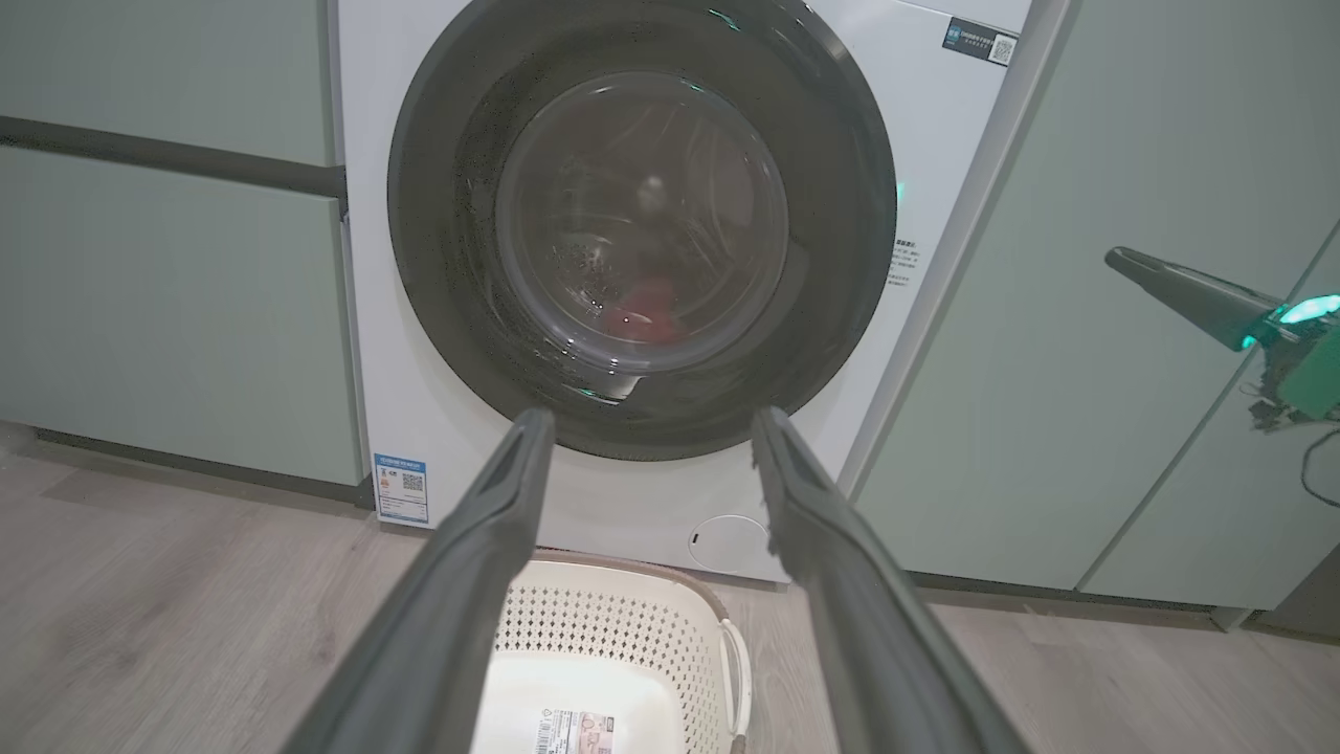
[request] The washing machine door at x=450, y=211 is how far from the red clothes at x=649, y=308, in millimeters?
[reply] Approximately 230 mm.
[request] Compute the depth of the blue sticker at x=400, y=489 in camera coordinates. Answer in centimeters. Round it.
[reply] 69 cm from the camera.
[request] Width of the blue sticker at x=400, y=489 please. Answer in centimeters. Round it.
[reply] Approximately 8 cm.
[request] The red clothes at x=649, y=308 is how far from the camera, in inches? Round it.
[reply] It's 23 in away.
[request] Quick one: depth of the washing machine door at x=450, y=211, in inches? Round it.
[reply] Somewhere near 20 in.
